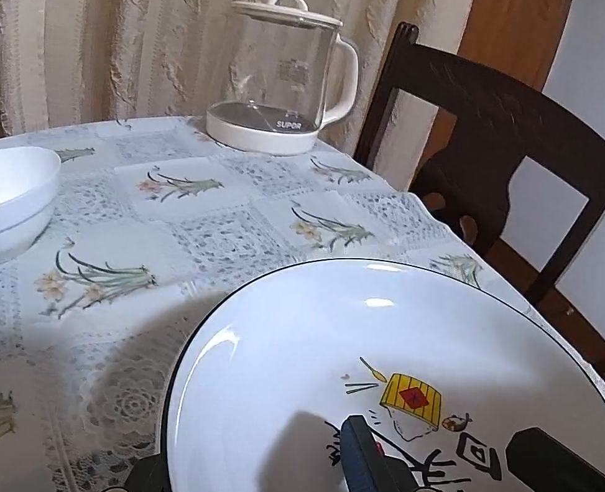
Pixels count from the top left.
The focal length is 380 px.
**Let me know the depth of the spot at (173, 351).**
The spot at (173, 351) sits about 18.7 cm away.

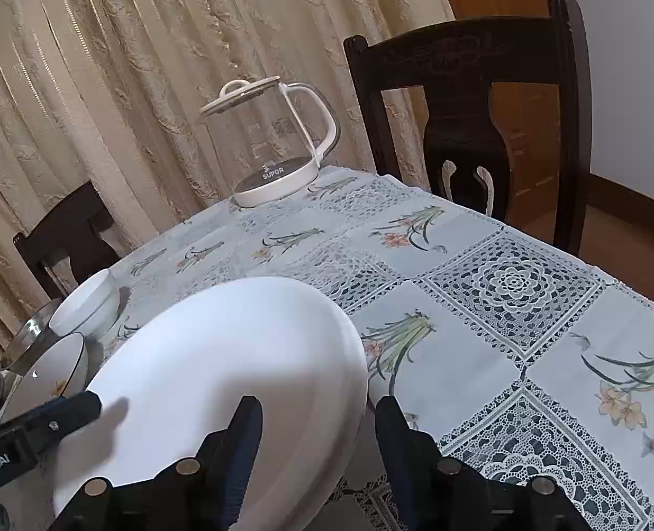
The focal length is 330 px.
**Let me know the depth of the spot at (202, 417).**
The spot at (202, 417) sits about 16.9 cm away.

